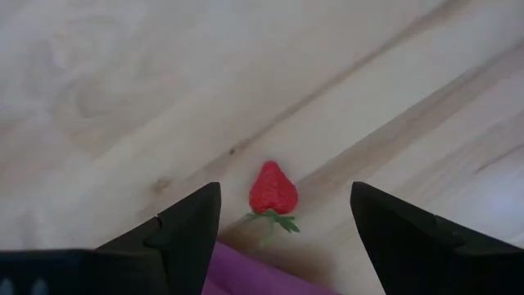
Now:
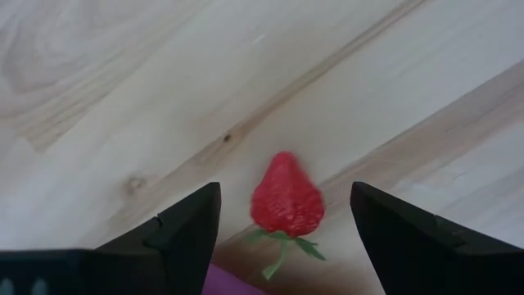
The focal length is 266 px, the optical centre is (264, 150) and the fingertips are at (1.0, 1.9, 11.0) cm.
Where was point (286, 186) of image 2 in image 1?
[273, 183]
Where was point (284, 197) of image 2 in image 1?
[271, 190]
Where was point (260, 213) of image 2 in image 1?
[256, 200]
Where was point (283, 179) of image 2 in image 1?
[271, 178]
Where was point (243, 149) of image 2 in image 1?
[242, 159]
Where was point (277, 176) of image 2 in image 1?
[266, 176]
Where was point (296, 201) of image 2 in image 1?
[280, 193]
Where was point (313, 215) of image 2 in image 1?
[291, 201]
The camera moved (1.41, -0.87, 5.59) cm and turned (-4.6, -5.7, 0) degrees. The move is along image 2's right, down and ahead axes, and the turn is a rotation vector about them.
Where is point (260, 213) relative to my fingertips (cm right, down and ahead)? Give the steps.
Match in image 1: (256, 200)
Lens distortion: small
Corrected for the turn = (256, 200) rotated by (4.6, 5.7, 0) degrees = (282, 178)
Shift in y = 178 - 213 = -35 px
Pixels from centre = 178 - 150 = 28 px
Depth = (focal length · move down - pixels from centre · move ahead) / shift = (266 · (-0.87) - 28 · 5.59) / (-35) = (-231.42 - 156.52) / (-35) = -387.94 / (-35) = 11.1 cm
Right of the camera = (x - centre x) · depth / focal length = (260 - 264) · 11.1 / 266 = -0.2 cm
Down from the camera = (y - centre y) · depth / focal length = (213 - 150) · 11.1 / 266 = 2.6 cm
From the fingertips = (right, down, depth) - fingertips = (-0.2, 2.6, 11.1) - (1.0, 1.9, 11.0) = (-1.2, 0.7, 0.1) cm
Between the fingers? yes
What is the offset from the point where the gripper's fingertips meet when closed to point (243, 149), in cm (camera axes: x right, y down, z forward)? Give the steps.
Match in image 1: (242, 159)
Lens distortion: small
Corrected for the turn = (242, 159) rotated by (4.6, 5.7, 0) degrees = (269, 138)
Shift in x = 269 - 243 = 26 px
Pixels from centre = 269 - 264 = 5 px
Depth = (focal length · move right - pixels from centre · move ahead) / shift = (266 · 1.41 - 5 · 5.59) / 26 = (375.06 - 27.95) / 26 = 347.11 / 26 = 13.4 cm
Right of the camera = (x - centre x) · depth / focal length = (243 - 264) · 13.4 / 266 = -1.1 cm
Down from the camera = (y - centre y) · depth / focal length = (149 - 150) · 13.4 / 266 = -0.1 cm
From the fingertips = (right, down, depth) - fingertips = (-1.1, -0.1, 13.4) - (1.0, 1.9, 11.0) = (-2.1, -2.0, 2.4) cm
Between the fingers? no
